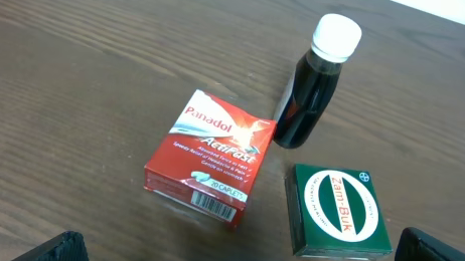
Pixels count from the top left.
How far do I need to slide sideways to line up with the dark bottle? Answer: 5.7 centimeters right
How much space is there between your fingertips and the green Zam-Buk box at (337, 227)? Answer: 14.7 centimeters
What's the lateral misalignment of the red box at (201, 170) relative to the jaws? Answer: 2.1 centimeters left
Relative to where the hand is now, is the white cap left or right? Answer: right
Along the gripper's pointing direction, would the dark bottle lie beyond a 6.9 centimeters advance? True or false? Answer: true
tcp to the red box at (201, 170) along the approach axis, how far Answer: 11.6 centimeters
Which way in the onboard image, up or down, gets the tool pointing at the white cap? Answer: up
Compute the distance along the gripper's forward axis from the finger tips to the white cap. Answer: 15.6 centimeters
